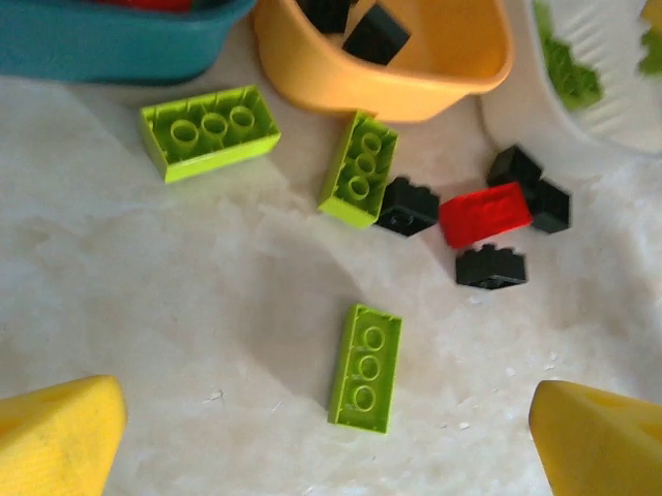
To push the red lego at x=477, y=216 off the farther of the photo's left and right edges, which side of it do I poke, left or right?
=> right
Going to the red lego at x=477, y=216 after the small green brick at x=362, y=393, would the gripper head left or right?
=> right
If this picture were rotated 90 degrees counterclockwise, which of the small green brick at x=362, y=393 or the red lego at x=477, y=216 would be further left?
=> the red lego
